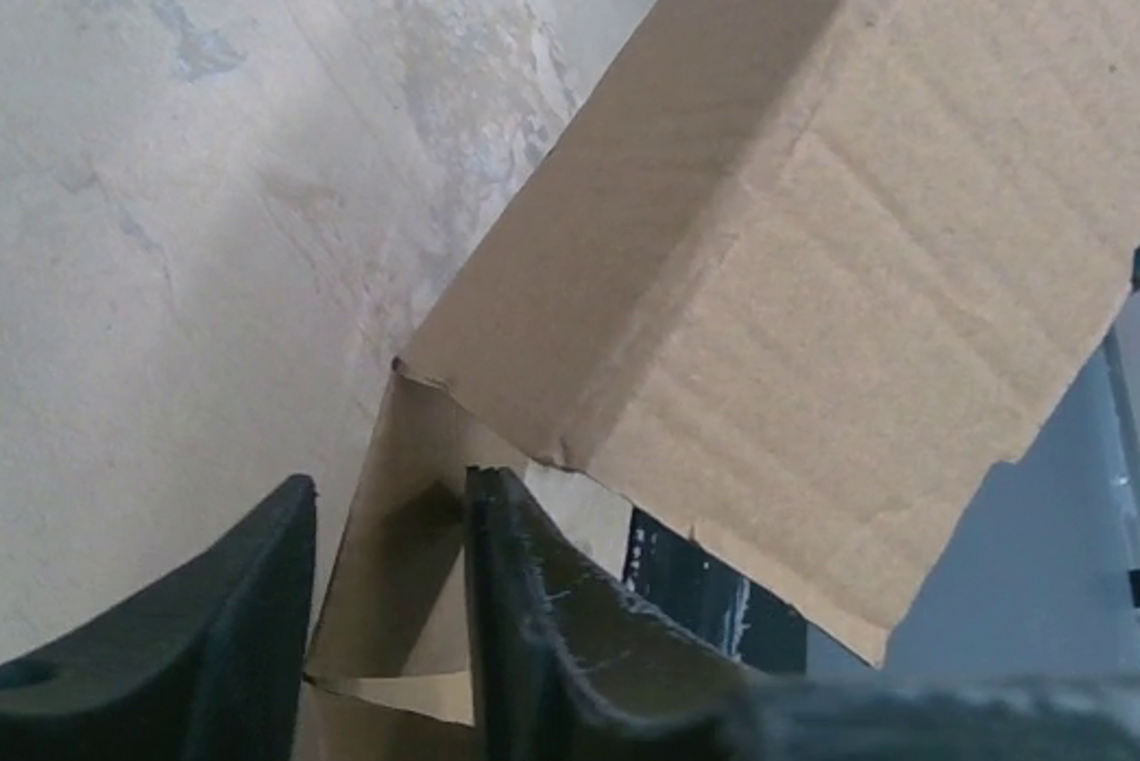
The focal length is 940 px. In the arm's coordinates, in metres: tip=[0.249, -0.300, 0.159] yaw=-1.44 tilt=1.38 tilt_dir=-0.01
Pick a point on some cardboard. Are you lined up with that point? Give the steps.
Cardboard: pixel (768, 321)
Going straight down, the gripper lands at: (396, 487)
Offset right in the image ≈ 0.003 m
Offset up in the image ≈ 0.000 m
Image right, in the arm's axes = (cos(yaw), sin(yaw)) = (cos(-1.44), sin(-1.44)) = (0.130, -0.991)
Image up, in the arm's axes = (-sin(yaw), cos(yaw)) = (0.991, 0.130)
Move = offset right * image right + offset up * image up = 0.003 * (0.130, -0.991) + 0.000 * (0.991, 0.130) = (0.000, -0.003) m
Goal = tip + move = (0.249, -0.300) + (0.000, -0.003) = (0.249, -0.303) m
Length of the move = sqrt(0.000^2 + (-0.003)^2) = 0.003 m
Lined up (within 0.02 m)? 0.003 < 0.02, so yes
